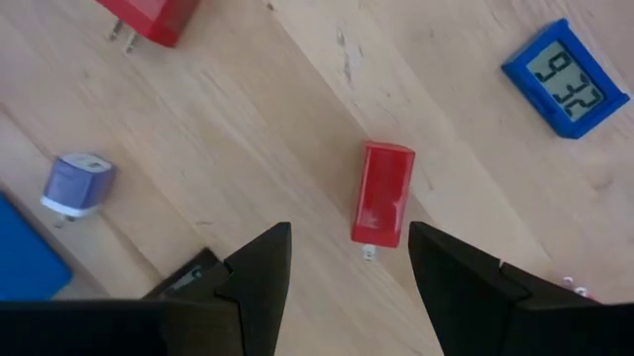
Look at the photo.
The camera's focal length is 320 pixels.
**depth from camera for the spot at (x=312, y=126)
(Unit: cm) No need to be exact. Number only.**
22

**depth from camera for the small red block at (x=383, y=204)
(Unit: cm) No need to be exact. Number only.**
18

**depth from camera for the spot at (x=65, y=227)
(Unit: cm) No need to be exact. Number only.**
25

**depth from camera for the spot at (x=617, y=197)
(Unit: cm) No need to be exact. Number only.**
21

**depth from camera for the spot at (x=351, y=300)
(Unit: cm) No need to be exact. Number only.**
24

